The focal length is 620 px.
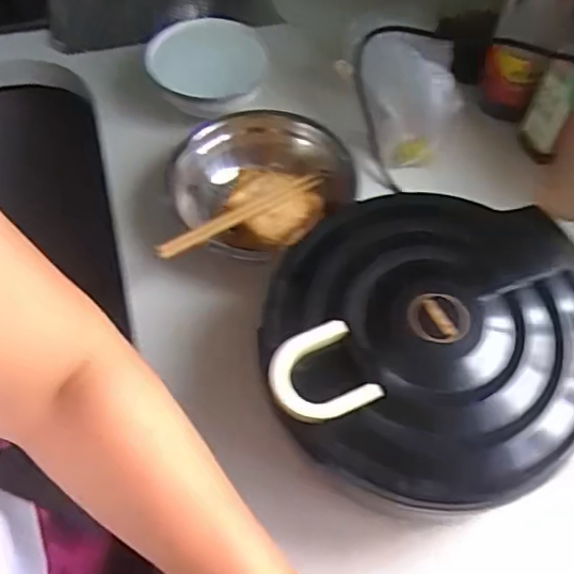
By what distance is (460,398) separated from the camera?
49.8 centimetres

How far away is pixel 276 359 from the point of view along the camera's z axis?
518 mm

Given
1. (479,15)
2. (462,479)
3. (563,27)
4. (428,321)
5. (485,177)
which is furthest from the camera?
(479,15)

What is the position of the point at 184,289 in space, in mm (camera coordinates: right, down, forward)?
(-116, 3, 717)

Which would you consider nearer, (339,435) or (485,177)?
(339,435)

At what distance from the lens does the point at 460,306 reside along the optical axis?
0.53 m

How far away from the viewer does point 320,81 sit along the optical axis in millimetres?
926

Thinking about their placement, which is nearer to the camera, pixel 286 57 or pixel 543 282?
pixel 543 282

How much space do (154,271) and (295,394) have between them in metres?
0.30

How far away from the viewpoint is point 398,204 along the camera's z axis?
0.60m

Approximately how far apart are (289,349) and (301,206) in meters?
0.26

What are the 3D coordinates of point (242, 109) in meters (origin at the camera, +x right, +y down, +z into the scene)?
(-0.057, -0.229, 0.795)

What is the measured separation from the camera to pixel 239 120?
2.599 ft

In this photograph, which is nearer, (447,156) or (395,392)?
(395,392)

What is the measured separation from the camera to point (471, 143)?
2.622 ft

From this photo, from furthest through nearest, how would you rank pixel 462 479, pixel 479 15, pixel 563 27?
pixel 479 15 > pixel 563 27 > pixel 462 479

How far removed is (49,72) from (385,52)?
1.792 feet

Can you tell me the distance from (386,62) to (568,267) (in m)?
0.36

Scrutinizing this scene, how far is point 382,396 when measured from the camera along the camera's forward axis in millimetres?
498

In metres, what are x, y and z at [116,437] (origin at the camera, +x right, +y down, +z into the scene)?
(-0.100, 0.089, 0.377)

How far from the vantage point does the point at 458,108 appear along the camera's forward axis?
0.77 meters

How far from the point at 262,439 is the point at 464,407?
8.28 inches

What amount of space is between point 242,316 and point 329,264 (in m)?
0.12
